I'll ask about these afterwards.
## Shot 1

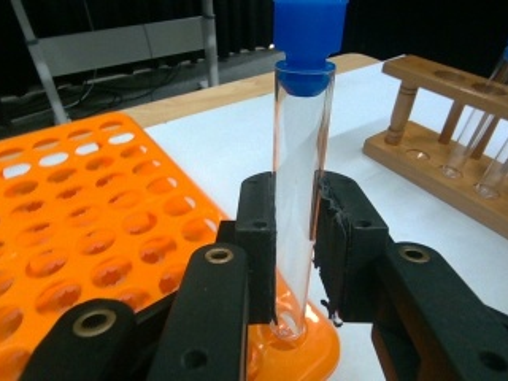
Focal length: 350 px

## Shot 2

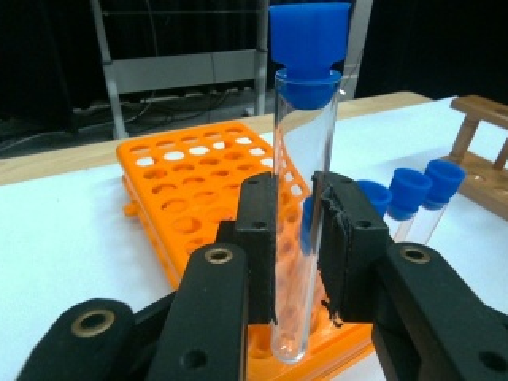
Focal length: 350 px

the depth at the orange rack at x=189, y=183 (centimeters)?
approximately 26.2cm
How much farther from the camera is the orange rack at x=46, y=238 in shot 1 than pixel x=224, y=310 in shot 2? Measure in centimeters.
11.8cm
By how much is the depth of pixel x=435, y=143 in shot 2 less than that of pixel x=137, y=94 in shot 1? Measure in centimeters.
142.5cm
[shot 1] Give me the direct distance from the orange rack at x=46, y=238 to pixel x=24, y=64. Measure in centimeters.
approximately 203.9cm
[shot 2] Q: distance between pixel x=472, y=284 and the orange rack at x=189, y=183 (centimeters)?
approximately 22.2cm
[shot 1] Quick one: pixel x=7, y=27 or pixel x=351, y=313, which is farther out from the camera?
pixel x=7, y=27
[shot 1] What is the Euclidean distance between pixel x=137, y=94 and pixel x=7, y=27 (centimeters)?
approximately 64.0cm
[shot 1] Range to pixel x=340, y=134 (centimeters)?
approximately 34.7cm
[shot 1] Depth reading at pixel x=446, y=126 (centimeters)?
approximately 29.8cm
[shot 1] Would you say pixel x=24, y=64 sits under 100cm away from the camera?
no
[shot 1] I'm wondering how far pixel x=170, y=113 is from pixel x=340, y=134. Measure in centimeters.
approximately 20.7cm
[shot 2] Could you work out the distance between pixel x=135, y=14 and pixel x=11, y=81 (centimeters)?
approximately 65.2cm
